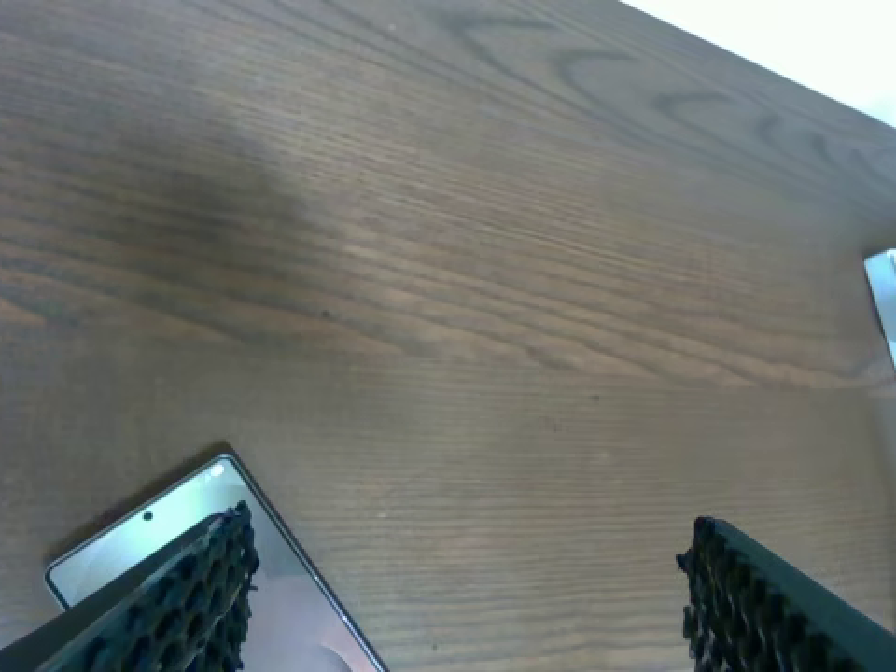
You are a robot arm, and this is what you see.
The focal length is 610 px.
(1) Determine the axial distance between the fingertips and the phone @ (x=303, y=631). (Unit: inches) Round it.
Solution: 4
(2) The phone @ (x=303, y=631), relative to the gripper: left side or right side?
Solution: left
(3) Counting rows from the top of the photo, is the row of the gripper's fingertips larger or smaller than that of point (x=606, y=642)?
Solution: smaller
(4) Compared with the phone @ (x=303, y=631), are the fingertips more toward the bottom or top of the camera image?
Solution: top
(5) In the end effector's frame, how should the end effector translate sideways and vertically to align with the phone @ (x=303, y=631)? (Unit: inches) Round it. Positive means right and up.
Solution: (-3, -6)
